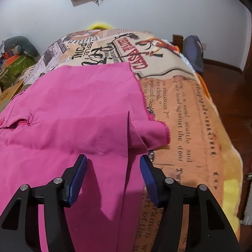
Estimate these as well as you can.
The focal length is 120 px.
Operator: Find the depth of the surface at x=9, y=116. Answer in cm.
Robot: 15.6 centimeters or so.
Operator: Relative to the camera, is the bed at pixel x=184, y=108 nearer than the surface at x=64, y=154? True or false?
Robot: False
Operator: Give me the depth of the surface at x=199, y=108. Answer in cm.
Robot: Its depth is about 16.9 centimeters.
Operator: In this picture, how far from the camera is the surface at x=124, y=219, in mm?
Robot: Maybe 91 millimeters.
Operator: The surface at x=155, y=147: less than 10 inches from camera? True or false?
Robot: True
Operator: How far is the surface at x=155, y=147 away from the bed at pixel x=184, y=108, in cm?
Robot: It comes to 8.4 centimeters.
